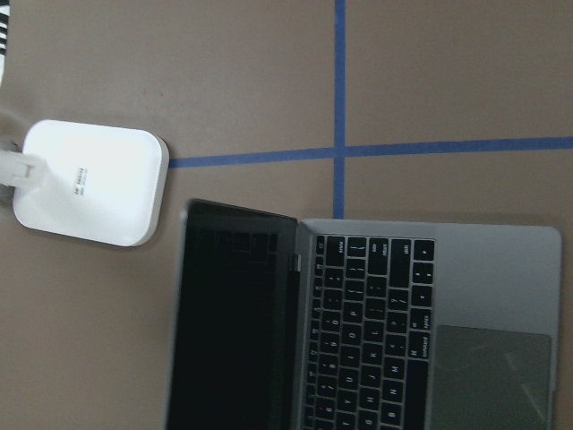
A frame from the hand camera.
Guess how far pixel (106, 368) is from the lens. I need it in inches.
17.1in
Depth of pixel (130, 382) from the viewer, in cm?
42.5cm
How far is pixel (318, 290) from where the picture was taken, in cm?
37.0cm
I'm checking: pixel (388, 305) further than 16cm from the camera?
Yep
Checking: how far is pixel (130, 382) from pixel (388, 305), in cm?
27.3cm
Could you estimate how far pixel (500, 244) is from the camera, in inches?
13.2in
